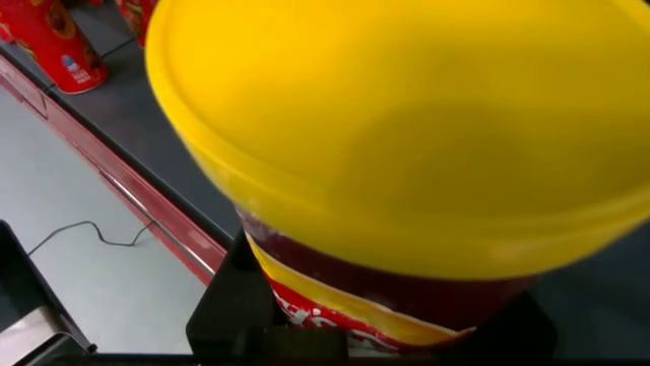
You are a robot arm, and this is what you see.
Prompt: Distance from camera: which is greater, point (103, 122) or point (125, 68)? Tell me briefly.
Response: Point (125, 68) is more distant.

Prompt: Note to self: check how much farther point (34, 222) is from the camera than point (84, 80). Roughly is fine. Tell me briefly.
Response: Roughly 97 cm.

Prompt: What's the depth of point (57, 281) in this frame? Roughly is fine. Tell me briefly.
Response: 126 cm from the camera.

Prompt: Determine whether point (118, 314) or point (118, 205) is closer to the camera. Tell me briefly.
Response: That would be point (118, 314).

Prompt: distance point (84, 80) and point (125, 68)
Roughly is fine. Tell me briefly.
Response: Around 5 cm, point to point.

